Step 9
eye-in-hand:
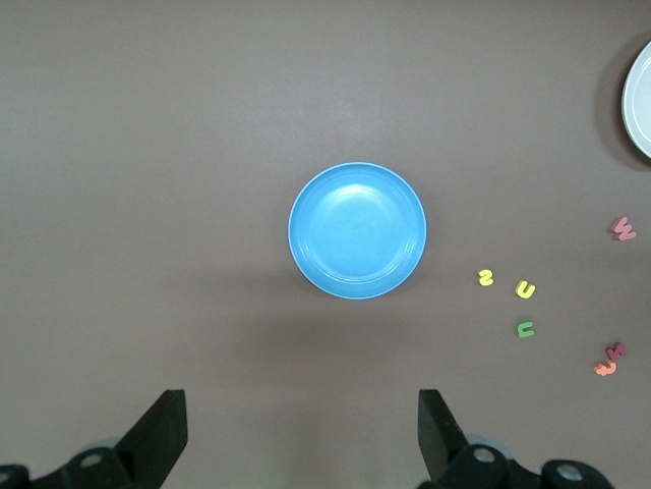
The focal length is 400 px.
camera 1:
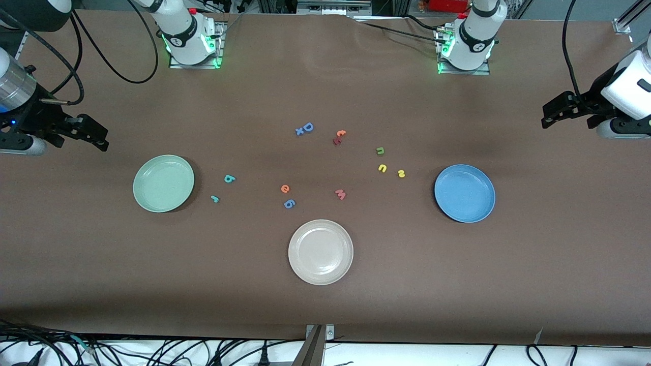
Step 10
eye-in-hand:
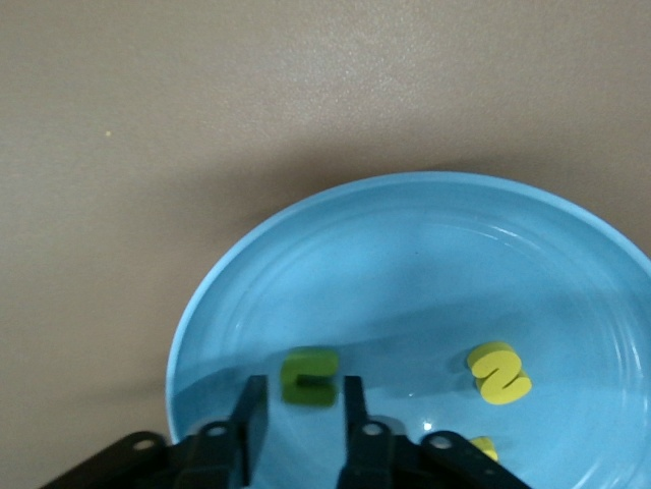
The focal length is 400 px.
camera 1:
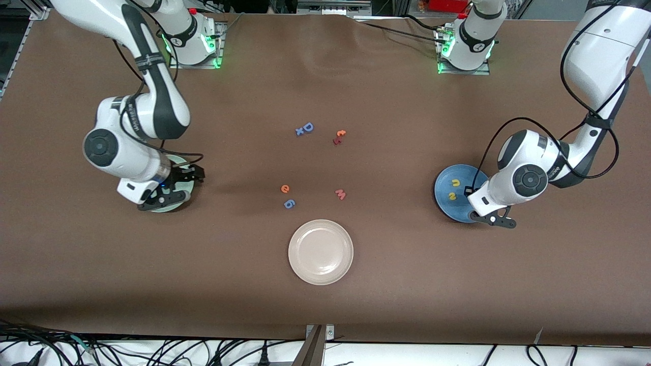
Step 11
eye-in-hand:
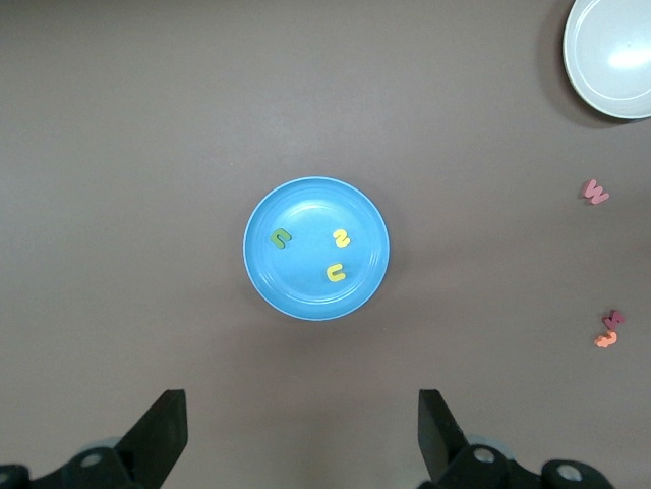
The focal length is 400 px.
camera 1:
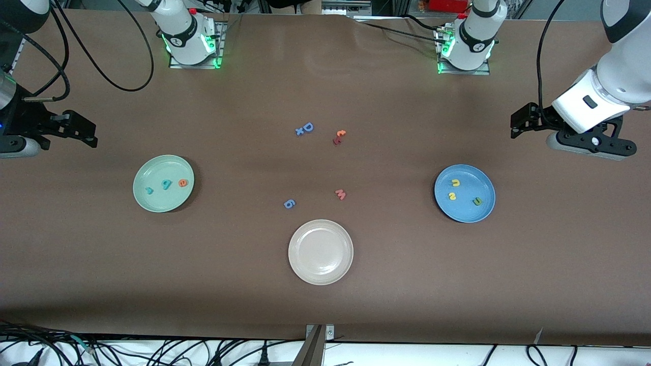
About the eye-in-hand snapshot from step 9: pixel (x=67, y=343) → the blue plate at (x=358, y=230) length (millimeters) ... 494
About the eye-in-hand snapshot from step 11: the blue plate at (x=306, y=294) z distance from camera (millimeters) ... 560
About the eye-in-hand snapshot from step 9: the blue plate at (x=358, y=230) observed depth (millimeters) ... 582
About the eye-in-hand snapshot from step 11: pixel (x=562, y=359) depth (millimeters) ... 591
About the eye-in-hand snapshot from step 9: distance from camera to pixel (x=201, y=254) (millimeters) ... 597
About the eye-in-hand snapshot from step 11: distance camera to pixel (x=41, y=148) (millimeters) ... 533
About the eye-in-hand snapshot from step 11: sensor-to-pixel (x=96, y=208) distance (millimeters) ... 546
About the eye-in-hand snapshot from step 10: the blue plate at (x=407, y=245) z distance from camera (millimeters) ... 146
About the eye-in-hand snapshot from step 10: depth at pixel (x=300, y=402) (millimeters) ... 157
